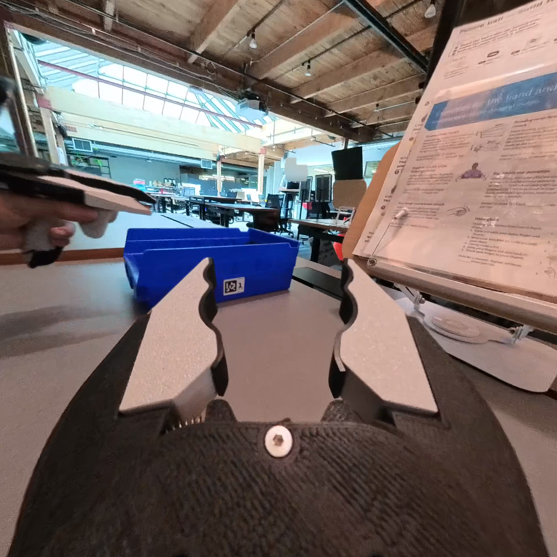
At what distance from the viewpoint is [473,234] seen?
0.276 m

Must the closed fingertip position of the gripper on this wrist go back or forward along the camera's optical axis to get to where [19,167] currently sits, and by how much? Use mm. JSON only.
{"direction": "forward", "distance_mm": 80}

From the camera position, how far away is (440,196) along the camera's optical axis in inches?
12.43

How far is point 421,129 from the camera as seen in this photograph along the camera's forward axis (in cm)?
36.8

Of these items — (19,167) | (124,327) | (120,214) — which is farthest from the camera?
(120,214)

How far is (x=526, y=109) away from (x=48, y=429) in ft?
1.916

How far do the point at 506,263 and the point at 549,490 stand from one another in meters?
0.191

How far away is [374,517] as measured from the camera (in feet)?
0.131

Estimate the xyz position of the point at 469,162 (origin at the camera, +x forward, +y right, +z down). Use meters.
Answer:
(0.306, 0.250, -0.152)

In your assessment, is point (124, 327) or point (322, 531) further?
point (124, 327)

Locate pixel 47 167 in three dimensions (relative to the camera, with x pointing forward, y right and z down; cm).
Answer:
(26.7, -26.4, -12.6)

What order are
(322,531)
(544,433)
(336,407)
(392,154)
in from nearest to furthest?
1. (322,531)
2. (336,407)
3. (544,433)
4. (392,154)

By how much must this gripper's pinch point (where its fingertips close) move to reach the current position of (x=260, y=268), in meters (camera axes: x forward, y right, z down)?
(0.280, -0.034, -0.004)

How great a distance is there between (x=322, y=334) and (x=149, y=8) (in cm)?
551.9

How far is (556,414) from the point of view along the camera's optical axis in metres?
0.231

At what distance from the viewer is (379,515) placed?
4.0 centimetres

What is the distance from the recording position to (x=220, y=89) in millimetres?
4884

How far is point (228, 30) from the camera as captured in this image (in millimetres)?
3819

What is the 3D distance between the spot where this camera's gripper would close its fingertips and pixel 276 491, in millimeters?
122

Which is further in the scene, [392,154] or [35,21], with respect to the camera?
[35,21]

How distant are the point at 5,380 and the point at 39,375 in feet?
0.078

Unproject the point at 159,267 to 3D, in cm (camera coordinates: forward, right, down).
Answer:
(32.8, -16.7, -1.5)

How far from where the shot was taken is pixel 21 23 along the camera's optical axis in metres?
3.151

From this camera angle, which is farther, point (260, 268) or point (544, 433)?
point (260, 268)

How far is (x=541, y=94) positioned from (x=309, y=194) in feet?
9.525

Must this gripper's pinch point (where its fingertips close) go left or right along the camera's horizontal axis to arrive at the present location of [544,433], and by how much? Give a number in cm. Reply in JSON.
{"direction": "right", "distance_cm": 23.9}

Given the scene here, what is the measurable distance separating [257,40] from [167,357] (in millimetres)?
5698
